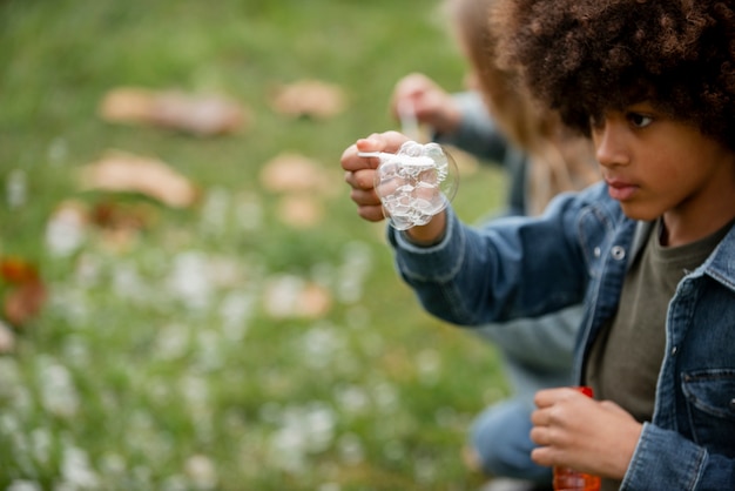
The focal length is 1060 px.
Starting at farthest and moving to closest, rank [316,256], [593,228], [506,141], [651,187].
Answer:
[316,256] → [506,141] → [593,228] → [651,187]

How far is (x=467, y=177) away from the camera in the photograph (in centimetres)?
429

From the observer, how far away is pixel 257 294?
3412 millimetres

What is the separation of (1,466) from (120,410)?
0.48 metres

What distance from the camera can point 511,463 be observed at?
251cm

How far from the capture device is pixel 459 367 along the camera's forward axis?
3.12 metres

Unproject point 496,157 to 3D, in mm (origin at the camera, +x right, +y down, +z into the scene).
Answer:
(366, -249, 3006)

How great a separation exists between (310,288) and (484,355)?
0.63 meters

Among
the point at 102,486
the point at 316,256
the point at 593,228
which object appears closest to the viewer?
the point at 593,228

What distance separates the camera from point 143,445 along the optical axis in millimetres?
2521

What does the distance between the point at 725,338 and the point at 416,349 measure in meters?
1.74

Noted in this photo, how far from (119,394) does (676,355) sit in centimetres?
163

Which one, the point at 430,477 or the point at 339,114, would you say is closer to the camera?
the point at 430,477

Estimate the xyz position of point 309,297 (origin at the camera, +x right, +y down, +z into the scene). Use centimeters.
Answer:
(-19, 17, 339)

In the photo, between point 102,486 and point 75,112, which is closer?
point 102,486

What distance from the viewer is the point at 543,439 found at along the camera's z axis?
5.41ft

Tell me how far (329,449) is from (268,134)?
204cm

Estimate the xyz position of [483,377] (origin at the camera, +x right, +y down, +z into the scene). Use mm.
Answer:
(339, 387, 3090)

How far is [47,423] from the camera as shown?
8.14ft

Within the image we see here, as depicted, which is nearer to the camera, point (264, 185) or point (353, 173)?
point (353, 173)

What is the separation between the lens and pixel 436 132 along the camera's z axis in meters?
2.87

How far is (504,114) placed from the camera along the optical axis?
8.40ft

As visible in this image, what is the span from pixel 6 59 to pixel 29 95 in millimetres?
408
